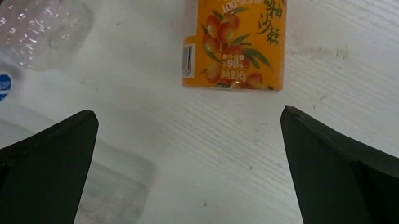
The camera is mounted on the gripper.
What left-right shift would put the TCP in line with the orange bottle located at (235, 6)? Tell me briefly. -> Approximately 2.5 centimeters right.
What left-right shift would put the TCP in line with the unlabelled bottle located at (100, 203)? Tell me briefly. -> Approximately 8.7 centimeters left.
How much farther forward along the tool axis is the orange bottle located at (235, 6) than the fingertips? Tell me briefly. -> Estimated 6.2 centimeters.
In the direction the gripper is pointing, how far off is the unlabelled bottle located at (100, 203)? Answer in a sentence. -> That'd be 1.9 centimeters.
